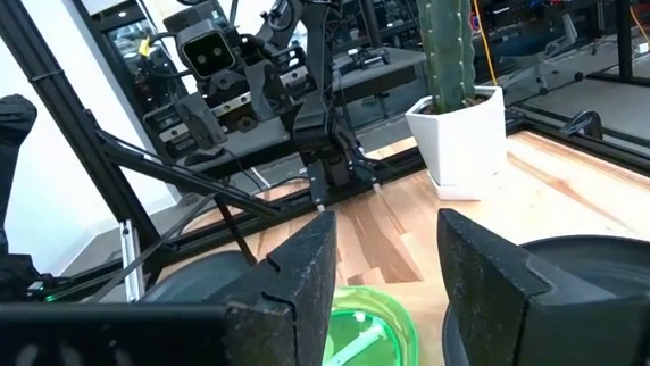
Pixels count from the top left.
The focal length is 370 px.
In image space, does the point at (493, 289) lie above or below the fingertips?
In the photo, the point at (493, 289) is below the fingertips.
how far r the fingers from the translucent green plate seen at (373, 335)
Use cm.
Close to 25.1 centimetres.
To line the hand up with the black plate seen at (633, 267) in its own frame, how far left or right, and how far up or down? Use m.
The alignment correction needed for the black plate seen at (633, 267) in the end effector's frame is 0.206 metres to the right and 0.121 metres down.
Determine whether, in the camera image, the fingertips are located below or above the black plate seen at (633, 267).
The fingertips appear above the black plate seen at (633, 267) in the camera image.
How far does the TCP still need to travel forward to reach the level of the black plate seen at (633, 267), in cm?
The black plate seen at (633, 267) is 13.9 centimetres ahead.
